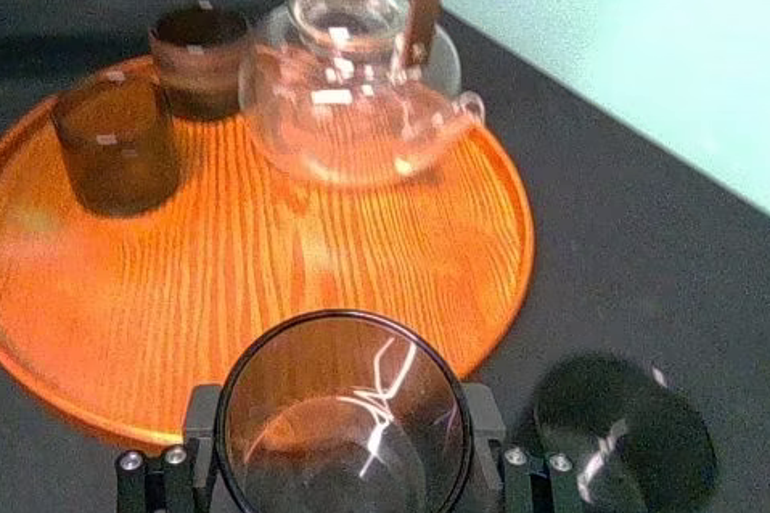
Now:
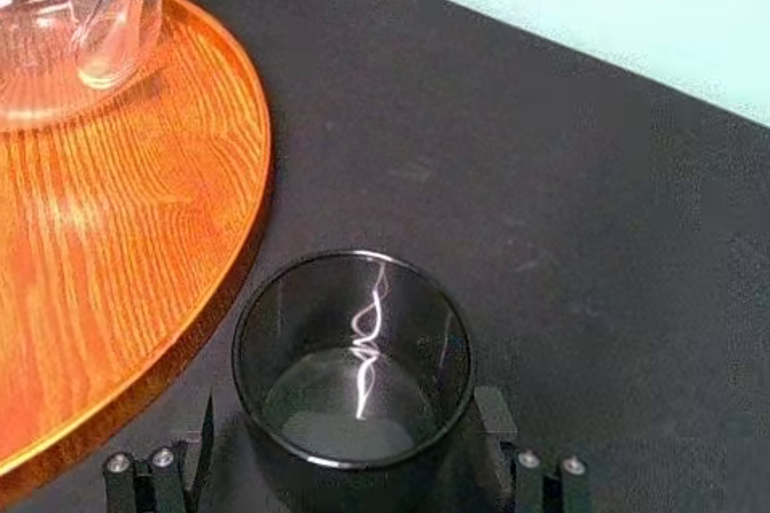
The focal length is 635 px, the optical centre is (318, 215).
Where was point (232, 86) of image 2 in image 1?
[499, 193]
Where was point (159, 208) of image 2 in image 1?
[434, 276]
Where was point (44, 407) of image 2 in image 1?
hidden
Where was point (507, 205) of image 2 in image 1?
[728, 357]
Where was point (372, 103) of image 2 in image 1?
[615, 238]
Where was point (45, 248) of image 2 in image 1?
[345, 282]
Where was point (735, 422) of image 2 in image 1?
out of view
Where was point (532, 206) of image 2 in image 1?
[752, 365]
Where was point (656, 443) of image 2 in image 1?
out of view
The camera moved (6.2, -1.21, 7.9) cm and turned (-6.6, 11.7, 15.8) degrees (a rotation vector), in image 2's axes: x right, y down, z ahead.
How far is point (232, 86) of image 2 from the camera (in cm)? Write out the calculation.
Same point in image 1: (499, 193)
Lens distortion: small
Corrected for the turn = (499, 193) rotated by (6.6, -11.7, -15.8) degrees = (345, 92)
Parallax in x = 345 − 232 = 113 px
Pixels from centre = 345 − 318 = 27 px
Depth = (focal length × move right − pixels from centre × move ahead) / parallax = (635 × 6.2 − 27 × 7.9) / 113 = (3937 − 213.3) / 113 = 3723.7 / 113 = 33.0 cm
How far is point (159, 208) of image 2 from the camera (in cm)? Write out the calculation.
Same point in image 1: (434, 276)
Lens distortion: small
Corrected for the turn = (434, 276) rotated by (6.6, -11.7, -15.8) degrees = (306, 187)
Parallax in x = 306 − 159 = 147 px
Pixels from centre = 306 − 318 = -12 px
Depth = (focal length × move right − pixels from centre × move ahead) / parallax = (635 × 6.2 − (-12) × 7.9) / 147 = (3937 − (-94.8)) / 147 = 4031.8 / 147 = 27.4 cm
